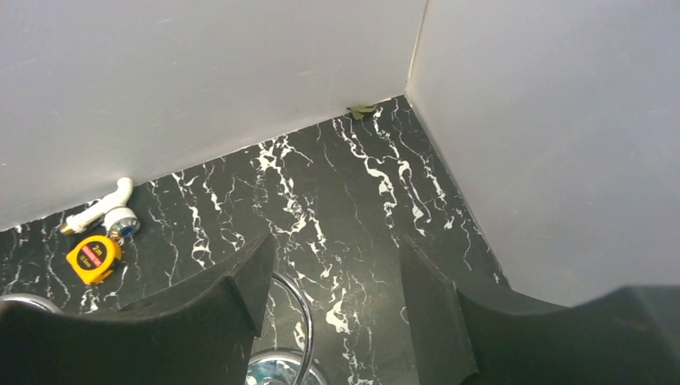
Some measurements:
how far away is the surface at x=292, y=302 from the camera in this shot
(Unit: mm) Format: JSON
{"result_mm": 466}
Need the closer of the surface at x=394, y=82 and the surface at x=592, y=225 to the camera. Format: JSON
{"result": "surface at x=592, y=225"}
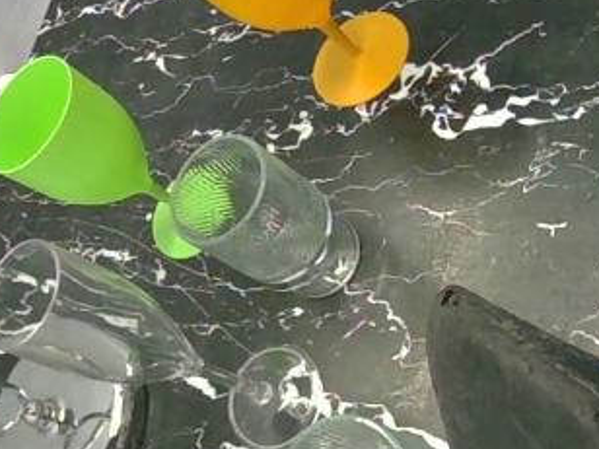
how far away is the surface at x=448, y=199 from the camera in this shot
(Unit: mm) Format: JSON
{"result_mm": 520}
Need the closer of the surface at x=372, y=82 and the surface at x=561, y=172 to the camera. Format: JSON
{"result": "surface at x=561, y=172"}
